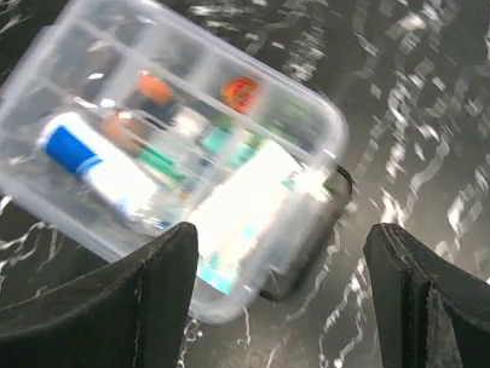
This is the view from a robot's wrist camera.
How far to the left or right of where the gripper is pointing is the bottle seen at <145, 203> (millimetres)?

Left by 94 millimetres

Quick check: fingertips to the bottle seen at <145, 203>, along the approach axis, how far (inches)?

About 3.9 inches

